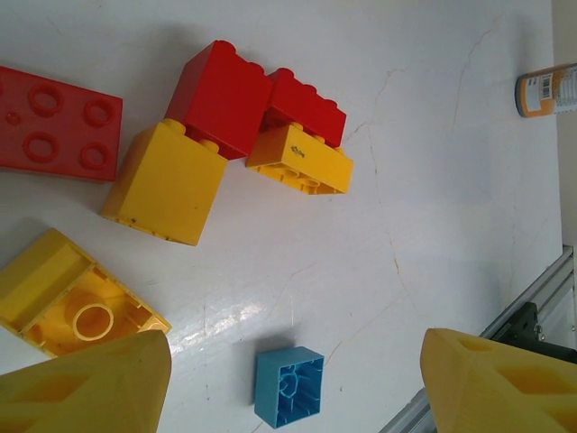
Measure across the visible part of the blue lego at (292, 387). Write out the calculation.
Real size ≈ 3.7 cm
Opposite edges: (254, 386), (321, 389)
Size in pixels = √((321 - 254)² + (389 - 386)²) = 67 px
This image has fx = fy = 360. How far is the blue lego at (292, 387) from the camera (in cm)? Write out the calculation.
Depth = focal length × real size / size in pixels = 360 × 3.7 / 67 = 19.9 cm
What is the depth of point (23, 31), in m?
0.13
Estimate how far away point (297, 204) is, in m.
0.21
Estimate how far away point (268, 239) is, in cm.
20.0
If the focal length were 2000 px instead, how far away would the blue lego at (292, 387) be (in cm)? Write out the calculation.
Depth = focal length × real size / size in pixels = 2000 × 3.7 / 67 = 110.4 cm
